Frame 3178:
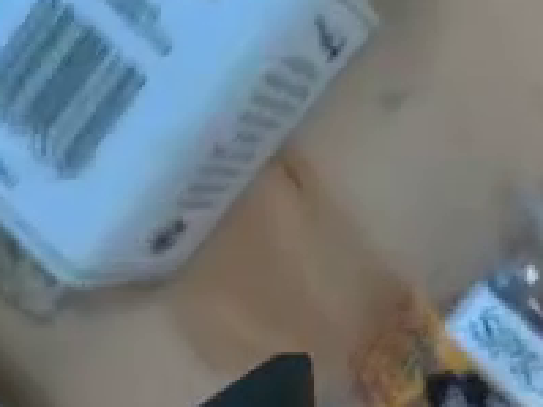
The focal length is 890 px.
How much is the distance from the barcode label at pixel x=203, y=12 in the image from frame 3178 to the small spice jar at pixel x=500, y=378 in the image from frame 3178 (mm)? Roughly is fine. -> It comes to 70 millimetres.
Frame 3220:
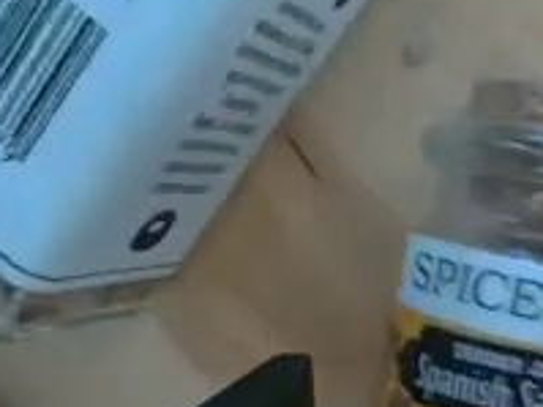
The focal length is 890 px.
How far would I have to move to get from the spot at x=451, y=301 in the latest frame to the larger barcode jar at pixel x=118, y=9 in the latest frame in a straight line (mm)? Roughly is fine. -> About 54 millimetres, straight-line.
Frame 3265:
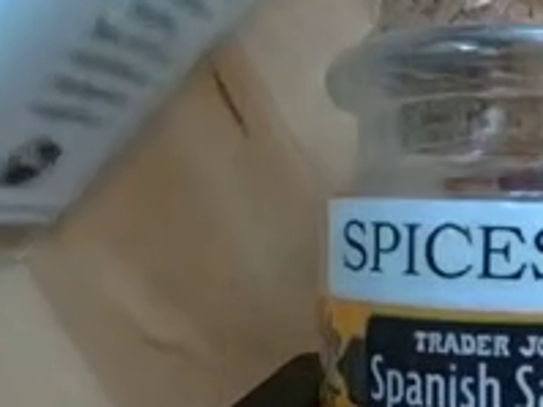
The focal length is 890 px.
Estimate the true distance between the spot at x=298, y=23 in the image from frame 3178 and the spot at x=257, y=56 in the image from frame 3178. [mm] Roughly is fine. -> 8 millimetres or so.
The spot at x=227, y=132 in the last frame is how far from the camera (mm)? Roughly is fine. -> Approximately 128 millimetres.
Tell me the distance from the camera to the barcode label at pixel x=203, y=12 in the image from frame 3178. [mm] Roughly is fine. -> I'd say 140 millimetres.
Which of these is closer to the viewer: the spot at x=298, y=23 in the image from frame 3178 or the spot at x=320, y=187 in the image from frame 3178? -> Should be the spot at x=298, y=23 in the image from frame 3178.
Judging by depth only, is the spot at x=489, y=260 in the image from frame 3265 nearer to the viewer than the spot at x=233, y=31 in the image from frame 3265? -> Yes
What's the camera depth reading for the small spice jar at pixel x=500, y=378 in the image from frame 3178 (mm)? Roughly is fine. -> Maybe 124 millimetres.
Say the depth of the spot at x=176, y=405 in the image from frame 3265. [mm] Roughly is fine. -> I'd say 129 millimetres.
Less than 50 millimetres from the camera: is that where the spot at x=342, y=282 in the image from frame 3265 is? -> No
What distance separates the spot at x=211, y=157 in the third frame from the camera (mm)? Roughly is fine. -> About 128 millimetres.
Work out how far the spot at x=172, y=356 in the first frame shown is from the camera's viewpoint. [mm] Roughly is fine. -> Estimated at 188 millimetres.
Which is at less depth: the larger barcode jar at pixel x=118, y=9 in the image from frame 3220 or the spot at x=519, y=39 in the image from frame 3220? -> The larger barcode jar at pixel x=118, y=9 in the image from frame 3220 is closest.
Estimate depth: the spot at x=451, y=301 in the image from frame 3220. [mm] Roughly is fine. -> Approximately 101 millimetres.
